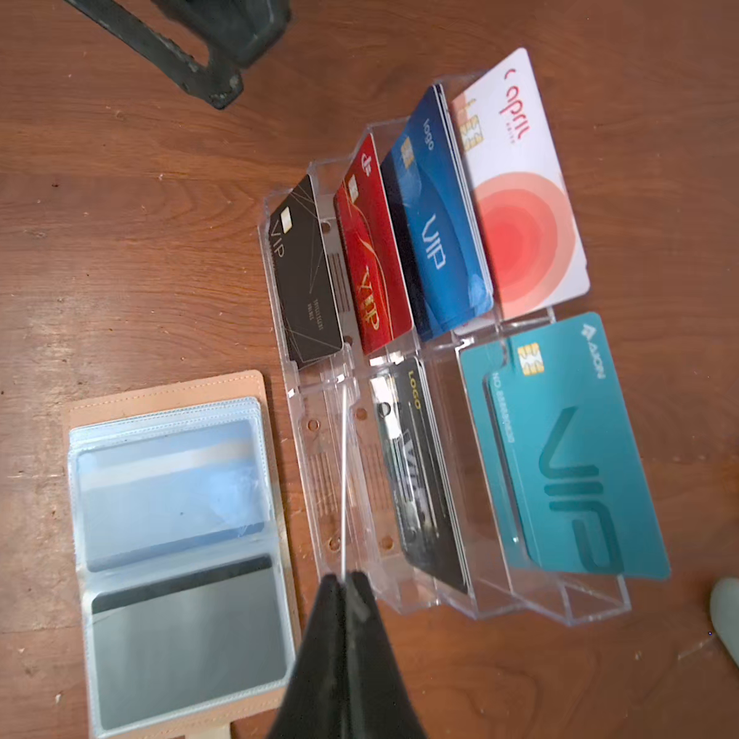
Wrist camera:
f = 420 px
Q: Out of the blue VIP credit card at pixel (x=566, y=478) and the black VIP credit card at pixel (x=430, y=540), which is closer in?
A: The blue VIP credit card.
Q: What's the grasp width for the blue VIP credit card at pixel (x=566, y=478) (inches)? Spell it out.
A: Two inches.
